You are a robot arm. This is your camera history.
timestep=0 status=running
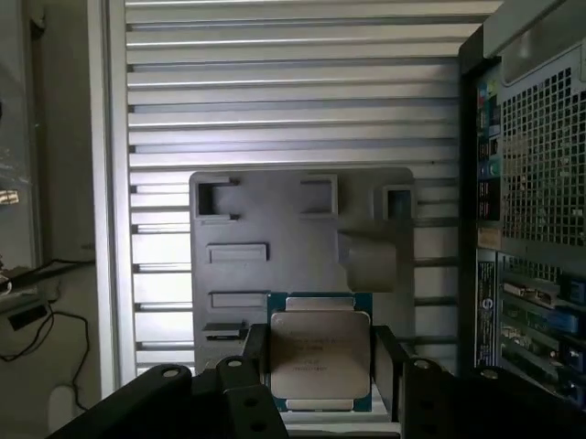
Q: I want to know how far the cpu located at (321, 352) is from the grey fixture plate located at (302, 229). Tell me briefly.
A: Approximately 213 mm.
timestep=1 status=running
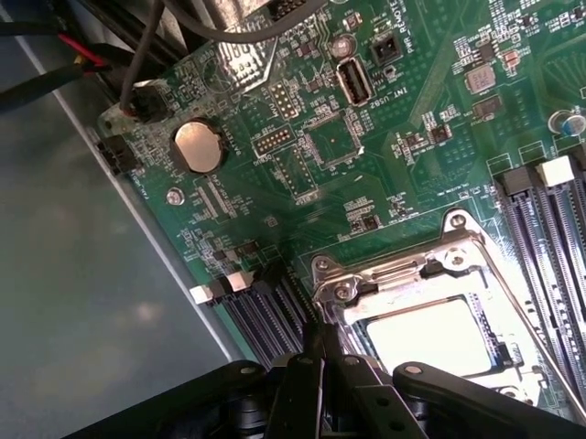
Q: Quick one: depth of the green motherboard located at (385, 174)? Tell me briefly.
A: Depth: 133 mm.
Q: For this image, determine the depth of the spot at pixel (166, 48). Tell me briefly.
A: Around 143 mm.
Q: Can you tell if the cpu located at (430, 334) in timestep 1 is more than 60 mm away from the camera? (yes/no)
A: yes
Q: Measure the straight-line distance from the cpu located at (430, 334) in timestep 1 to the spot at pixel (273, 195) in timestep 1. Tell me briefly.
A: Estimated: 86 mm.
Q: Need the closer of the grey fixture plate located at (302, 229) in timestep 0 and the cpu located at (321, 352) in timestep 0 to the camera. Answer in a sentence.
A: That's the cpu.
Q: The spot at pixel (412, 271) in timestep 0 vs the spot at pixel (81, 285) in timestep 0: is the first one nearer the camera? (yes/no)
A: yes
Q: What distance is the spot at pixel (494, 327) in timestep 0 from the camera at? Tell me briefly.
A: Approximately 334 mm.
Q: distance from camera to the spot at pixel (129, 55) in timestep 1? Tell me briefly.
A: About 133 mm from the camera.
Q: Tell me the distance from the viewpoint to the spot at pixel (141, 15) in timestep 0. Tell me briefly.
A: 350 mm from the camera.
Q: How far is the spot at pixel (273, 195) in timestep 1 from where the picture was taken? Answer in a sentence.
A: I'd say 147 mm.
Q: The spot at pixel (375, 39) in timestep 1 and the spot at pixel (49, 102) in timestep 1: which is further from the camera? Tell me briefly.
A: the spot at pixel (49, 102) in timestep 1
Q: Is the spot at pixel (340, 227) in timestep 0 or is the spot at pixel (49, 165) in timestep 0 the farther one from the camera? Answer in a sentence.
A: The spot at pixel (49, 165) in timestep 0 sits farther back.
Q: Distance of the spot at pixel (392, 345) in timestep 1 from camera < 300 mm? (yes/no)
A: yes
